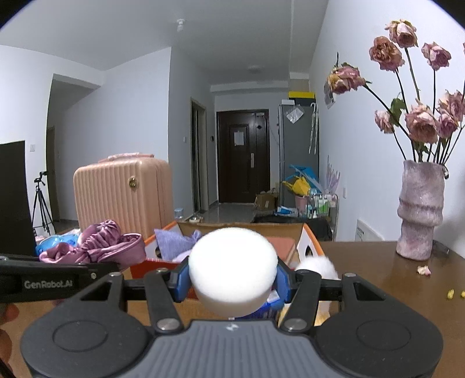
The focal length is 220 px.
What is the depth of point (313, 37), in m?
1.878
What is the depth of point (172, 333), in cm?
5.3
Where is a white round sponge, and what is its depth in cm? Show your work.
Position in the image: (233, 263)
Endpoints: (189, 272), (276, 272)
Apparent size = 276 - 189 = 87 px
Real size ~ 4.6 cm
Distance from the camera = focal length * real size / apparent size = 220 * 4.6 / 87 = 11.6 cm
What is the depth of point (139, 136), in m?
2.703
